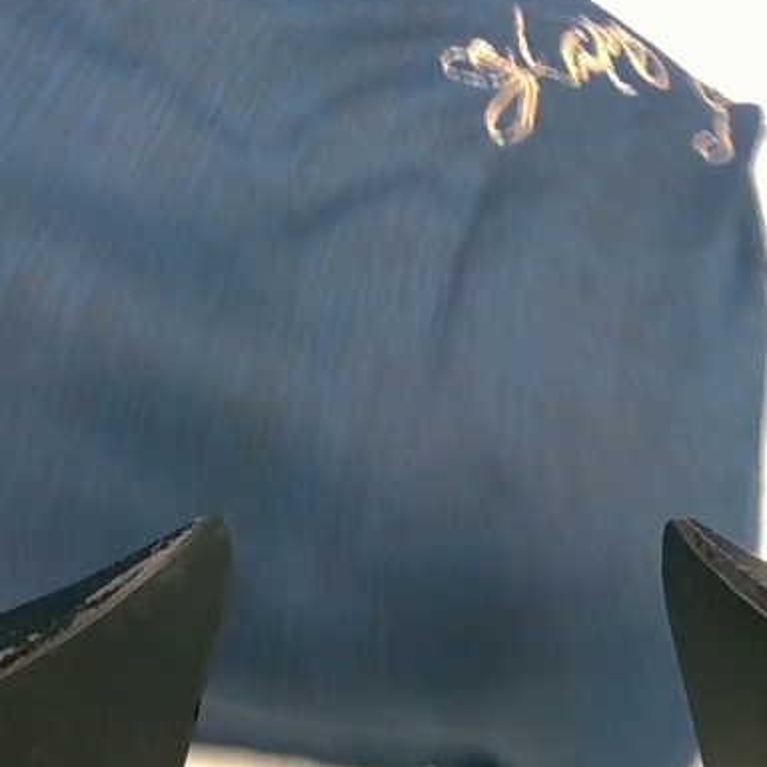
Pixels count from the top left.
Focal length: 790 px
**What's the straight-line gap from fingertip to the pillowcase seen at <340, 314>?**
It measures 7.7 centimeters.

